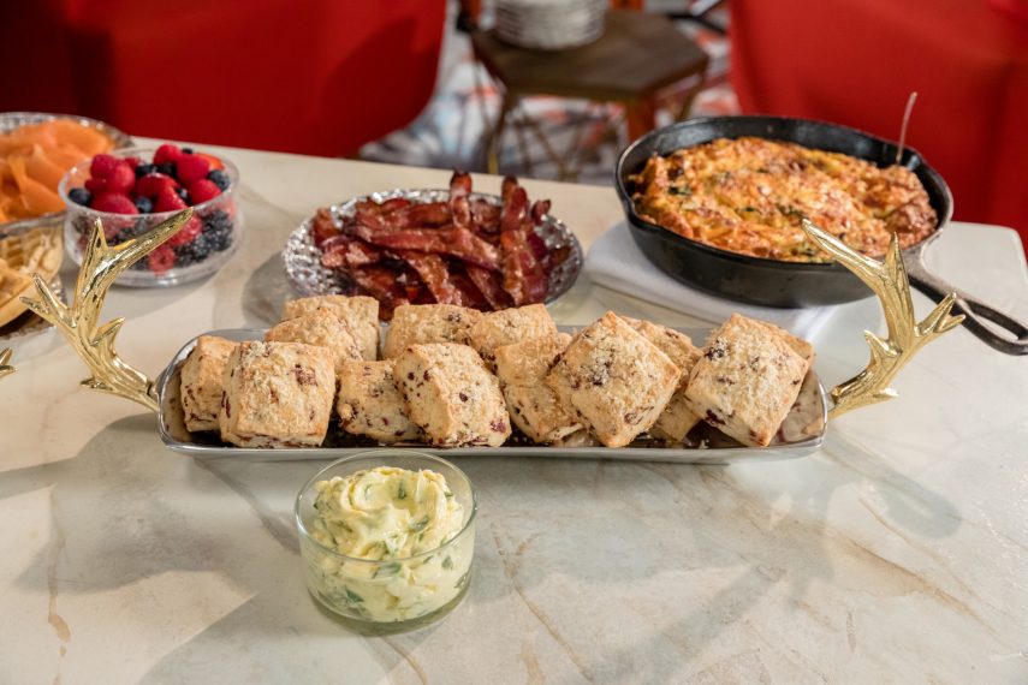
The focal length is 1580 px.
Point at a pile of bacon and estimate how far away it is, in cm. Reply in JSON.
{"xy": [440, 249], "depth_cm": 114.6}
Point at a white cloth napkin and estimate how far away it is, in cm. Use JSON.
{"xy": [677, 296], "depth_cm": 114.3}
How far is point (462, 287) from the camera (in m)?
1.145
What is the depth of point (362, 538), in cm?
85.5
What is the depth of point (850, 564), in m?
0.935
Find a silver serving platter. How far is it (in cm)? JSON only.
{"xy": [642, 451], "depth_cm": 94.7}
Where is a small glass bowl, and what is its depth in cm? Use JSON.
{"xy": [388, 578], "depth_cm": 85.0}
